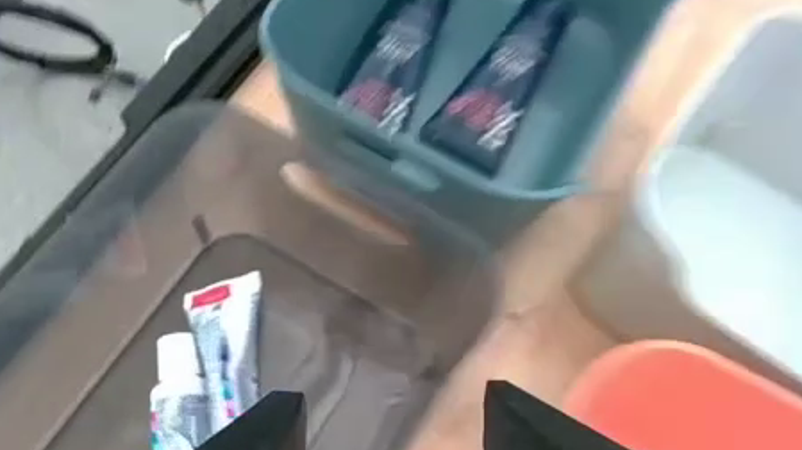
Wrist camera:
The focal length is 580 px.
What horizontal-and-vertical displacement aligns the gripper with the teal bin at pixel (352, 134)? Reply in plain English.
Shift it 5 mm to the left and 39 mm up.
Ignoring left-right and up-down, how far ahead of the fingers along the approach axis is the teal bin at pixel (352, 134)? Reply in plain English.
About 131 mm, forward only.
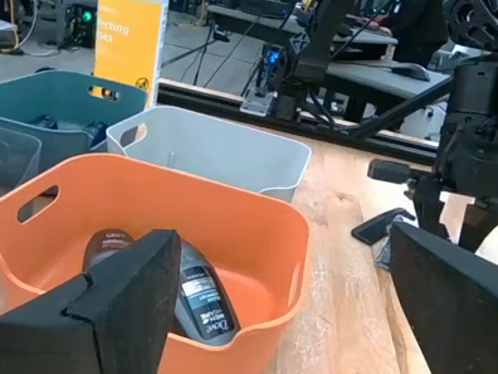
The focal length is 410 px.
What horizontal-and-vertical displacement aligns the gripper with the dark ovals at pixel (199, 294)? Reply in plain English.
Shift it 43 mm to the left and 126 mm down.
Ignoring left-right and up-down, how far ahead of the fingers along the approach axis is the dark ovals at pixel (199, 294)? Reply in plain English.
About 139 mm, forward only.
